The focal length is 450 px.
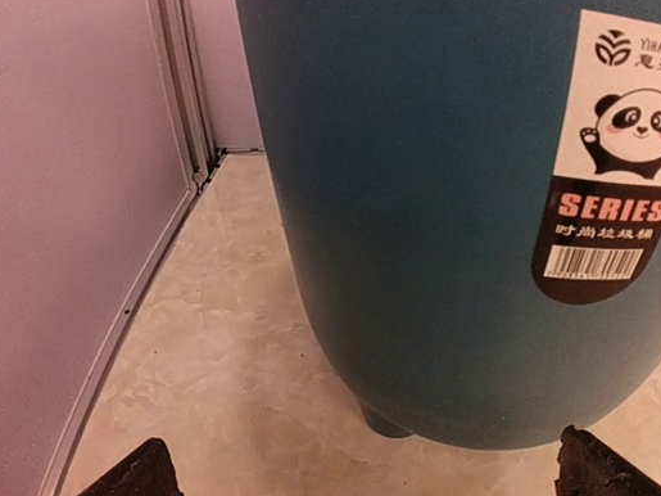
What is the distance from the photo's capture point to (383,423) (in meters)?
0.218

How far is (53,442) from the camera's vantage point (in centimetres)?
24.6

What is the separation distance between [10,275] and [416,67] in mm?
263

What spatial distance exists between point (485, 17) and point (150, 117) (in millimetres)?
387

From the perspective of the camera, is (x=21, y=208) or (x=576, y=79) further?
(x=21, y=208)

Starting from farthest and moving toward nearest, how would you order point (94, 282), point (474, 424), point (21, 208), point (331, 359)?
point (94, 282) > point (21, 208) > point (331, 359) > point (474, 424)

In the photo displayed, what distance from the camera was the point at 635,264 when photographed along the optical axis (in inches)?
3.51

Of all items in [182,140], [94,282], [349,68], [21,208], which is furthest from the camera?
[182,140]

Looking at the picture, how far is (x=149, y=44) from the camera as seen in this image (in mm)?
374

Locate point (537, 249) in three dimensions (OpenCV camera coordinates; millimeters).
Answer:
(45, 1, 93)

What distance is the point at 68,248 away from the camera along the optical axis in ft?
0.933

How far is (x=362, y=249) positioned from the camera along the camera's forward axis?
123 mm

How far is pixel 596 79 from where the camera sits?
0.063 meters

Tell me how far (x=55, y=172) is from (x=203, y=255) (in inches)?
5.17

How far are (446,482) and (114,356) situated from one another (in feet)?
0.746

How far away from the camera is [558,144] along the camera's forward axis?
74 mm

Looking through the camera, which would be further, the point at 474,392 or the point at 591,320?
the point at 474,392

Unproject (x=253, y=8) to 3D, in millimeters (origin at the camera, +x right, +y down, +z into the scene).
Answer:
(-20, -59, 100)

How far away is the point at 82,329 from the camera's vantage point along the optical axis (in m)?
0.294

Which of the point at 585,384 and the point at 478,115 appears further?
the point at 585,384

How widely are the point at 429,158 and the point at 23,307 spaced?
26.5 cm

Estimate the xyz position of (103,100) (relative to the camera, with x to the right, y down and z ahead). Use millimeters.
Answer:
(-181, -114, 316)
